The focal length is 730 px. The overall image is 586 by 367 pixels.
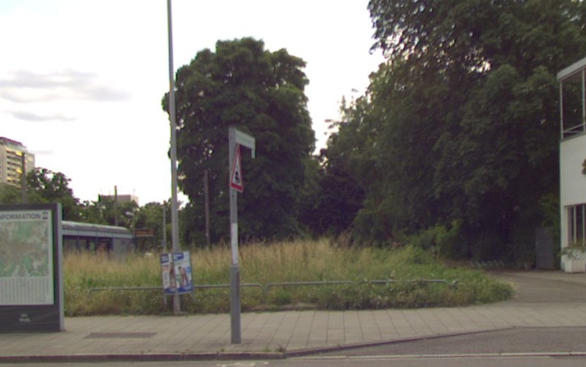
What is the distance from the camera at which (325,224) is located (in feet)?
251

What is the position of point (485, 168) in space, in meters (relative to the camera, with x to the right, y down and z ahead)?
(7.88, -0.56, 30.34)

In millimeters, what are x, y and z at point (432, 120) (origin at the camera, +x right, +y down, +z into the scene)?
(6603, -2838, 35340)

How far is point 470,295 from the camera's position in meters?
15.6

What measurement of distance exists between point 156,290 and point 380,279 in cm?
533

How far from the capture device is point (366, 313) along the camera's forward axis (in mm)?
15225

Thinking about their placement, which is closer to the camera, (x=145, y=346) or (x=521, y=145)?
(x=145, y=346)

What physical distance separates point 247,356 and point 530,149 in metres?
21.5

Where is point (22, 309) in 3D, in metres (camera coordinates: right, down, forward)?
(-5.02, 2.26, 13.34)

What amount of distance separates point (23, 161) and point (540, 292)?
52817 mm

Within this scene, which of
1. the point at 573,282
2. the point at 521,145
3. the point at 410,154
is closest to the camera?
the point at 573,282

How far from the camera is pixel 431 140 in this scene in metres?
33.3

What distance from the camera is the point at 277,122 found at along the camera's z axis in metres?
64.8

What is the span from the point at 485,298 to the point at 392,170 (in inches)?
830

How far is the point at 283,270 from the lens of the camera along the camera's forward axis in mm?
17473

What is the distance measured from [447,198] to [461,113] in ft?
22.0

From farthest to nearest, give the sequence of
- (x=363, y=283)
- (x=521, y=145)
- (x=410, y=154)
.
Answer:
(x=410, y=154) → (x=521, y=145) → (x=363, y=283)

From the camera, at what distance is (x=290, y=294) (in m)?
16.8

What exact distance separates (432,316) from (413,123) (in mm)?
20407

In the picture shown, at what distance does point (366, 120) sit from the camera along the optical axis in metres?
55.6

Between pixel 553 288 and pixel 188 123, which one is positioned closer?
pixel 553 288

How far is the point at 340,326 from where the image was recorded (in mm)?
13380

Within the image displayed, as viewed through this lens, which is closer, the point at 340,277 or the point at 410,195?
the point at 340,277
